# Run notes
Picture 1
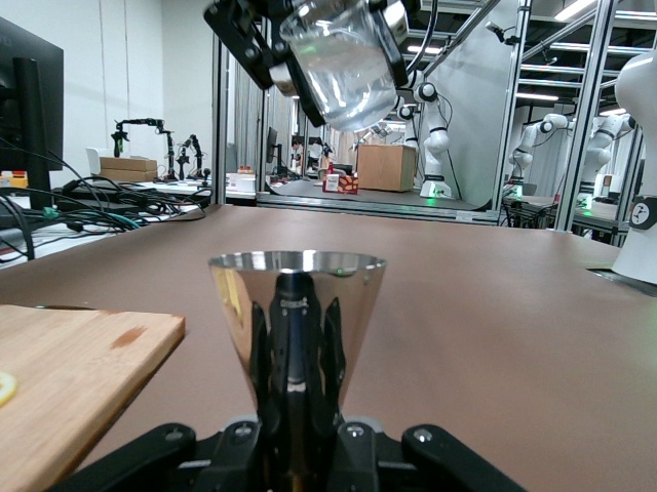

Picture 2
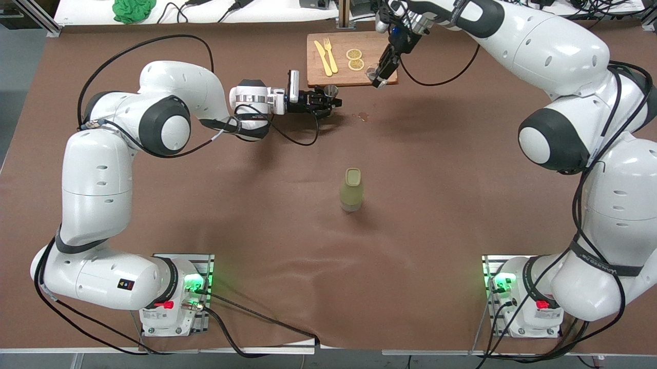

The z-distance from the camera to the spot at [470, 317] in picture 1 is 46.8 cm.
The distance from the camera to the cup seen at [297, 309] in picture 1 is 10.0 cm.
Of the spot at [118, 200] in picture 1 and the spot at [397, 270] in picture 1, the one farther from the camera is the spot at [118, 200] in picture 1.
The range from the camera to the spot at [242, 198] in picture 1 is 185.4 cm.
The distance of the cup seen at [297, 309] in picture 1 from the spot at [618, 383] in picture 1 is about 35.8 cm.
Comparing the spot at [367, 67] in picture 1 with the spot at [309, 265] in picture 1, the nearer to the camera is the spot at [309, 265] in picture 1.
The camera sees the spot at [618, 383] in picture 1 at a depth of 33.5 cm.
